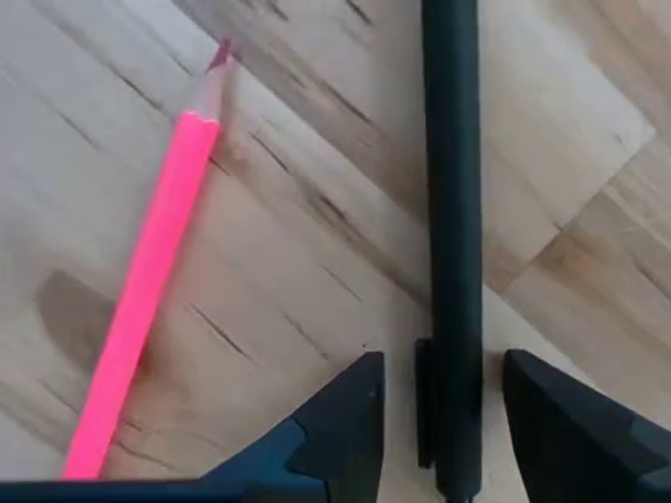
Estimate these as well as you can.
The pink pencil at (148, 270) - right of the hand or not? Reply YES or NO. NO
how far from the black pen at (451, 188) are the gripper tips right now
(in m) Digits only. 0.040
